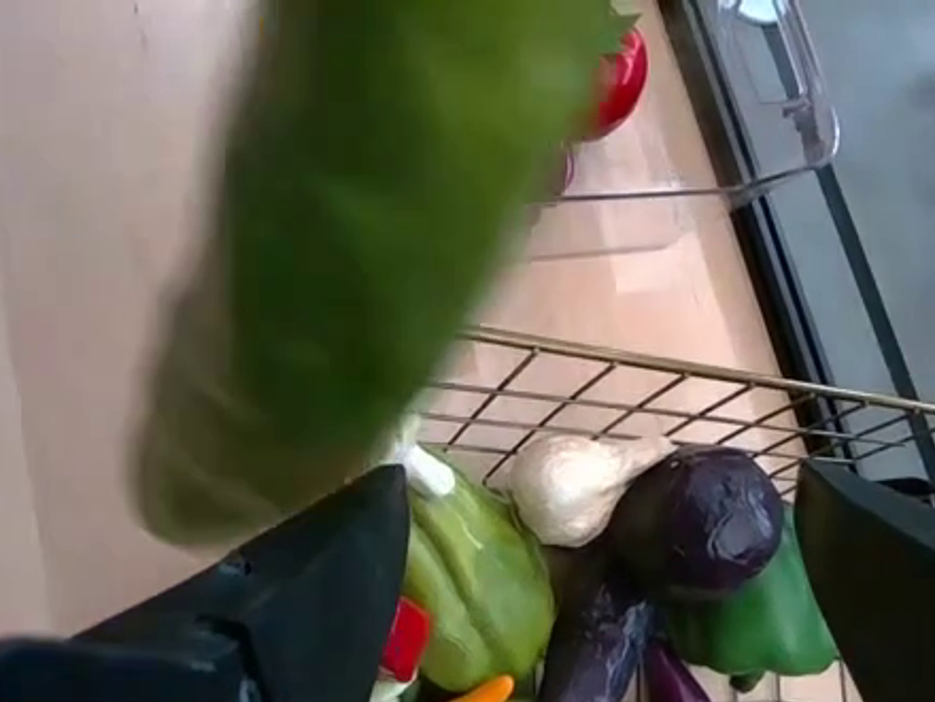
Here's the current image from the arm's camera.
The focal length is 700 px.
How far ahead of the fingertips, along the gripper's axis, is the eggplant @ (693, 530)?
13cm

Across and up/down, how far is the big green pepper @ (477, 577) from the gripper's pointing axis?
3cm left / 10cm down

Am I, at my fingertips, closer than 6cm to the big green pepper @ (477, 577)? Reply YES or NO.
NO

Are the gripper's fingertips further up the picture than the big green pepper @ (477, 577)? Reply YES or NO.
YES

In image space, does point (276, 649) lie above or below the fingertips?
below

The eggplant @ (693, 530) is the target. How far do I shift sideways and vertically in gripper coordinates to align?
5cm right / 9cm down

